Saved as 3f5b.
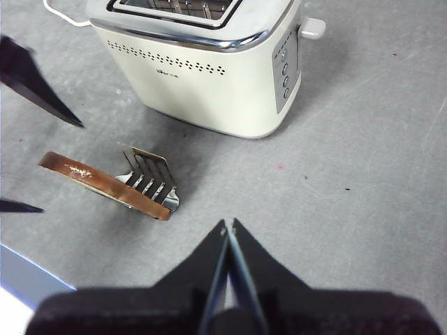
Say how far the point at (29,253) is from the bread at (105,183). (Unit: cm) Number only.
23.2
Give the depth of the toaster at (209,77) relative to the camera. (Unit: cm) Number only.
35.6
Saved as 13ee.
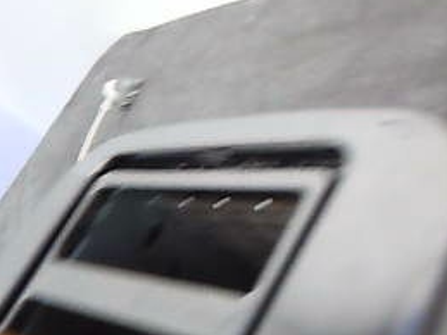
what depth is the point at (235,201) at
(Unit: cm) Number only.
26.2
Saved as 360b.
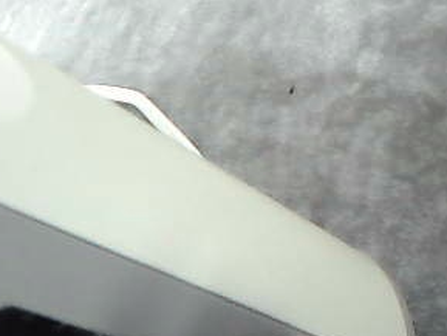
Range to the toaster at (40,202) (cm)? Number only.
11.5
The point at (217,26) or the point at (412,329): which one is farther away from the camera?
point at (217,26)
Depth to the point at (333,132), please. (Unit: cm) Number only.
26.4
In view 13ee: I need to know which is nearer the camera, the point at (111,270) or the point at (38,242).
point at (111,270)
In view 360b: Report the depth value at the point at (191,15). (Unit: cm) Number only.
37.1
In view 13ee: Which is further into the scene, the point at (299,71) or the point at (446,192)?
point at (299,71)
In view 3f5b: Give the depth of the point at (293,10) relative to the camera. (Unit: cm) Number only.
33.6
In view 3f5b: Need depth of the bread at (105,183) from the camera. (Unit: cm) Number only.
30.6
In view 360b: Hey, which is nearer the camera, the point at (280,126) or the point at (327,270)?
point at (327,270)
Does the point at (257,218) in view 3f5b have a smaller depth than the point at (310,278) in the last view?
no
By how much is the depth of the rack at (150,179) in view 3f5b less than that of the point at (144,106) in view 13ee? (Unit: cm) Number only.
44.9
